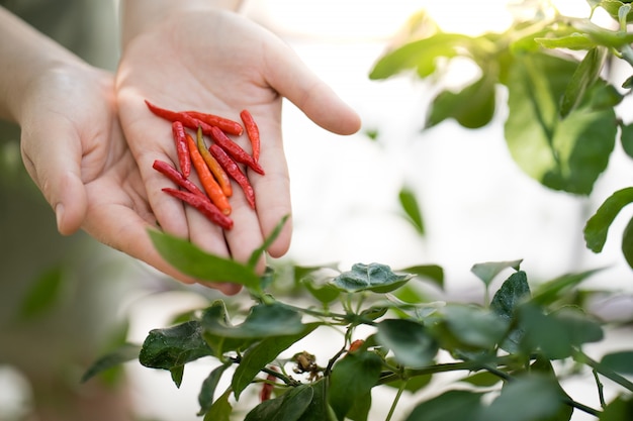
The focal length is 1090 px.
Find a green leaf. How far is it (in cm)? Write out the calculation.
Location: (553, 134)
Edges: (522, 56), (589, 193)
Size in the image = √((589 − 522)² + (193 − 56)²) = 153 px
Actual size ≈ 8.0 cm
Distance = focal length × actual size / size in the image = 1090 × 8.0 / 153 = 57.0 cm
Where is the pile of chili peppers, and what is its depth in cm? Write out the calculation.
Location: (209, 161)
Edges: (192, 111), (232, 227)
Size in the image = √((232 − 192)² + (227 − 111)²) = 123 px
Actual size ≈ 7.5 cm
Distance = focal length × actual size / size in the image = 1090 × 7.5 / 123 = 66.5 cm
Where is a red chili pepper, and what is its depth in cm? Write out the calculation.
Location: (207, 179)
Edges: (186, 133), (227, 214)
Size in the image = √((227 − 186)² + (214 − 133)²) = 91 px
Actual size ≈ 5.4 cm
Distance = focal length × actual size / size in the image = 1090 × 5.4 / 91 = 64.7 cm
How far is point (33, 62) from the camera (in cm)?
70.4
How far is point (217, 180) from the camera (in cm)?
66.4
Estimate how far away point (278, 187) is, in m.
0.622
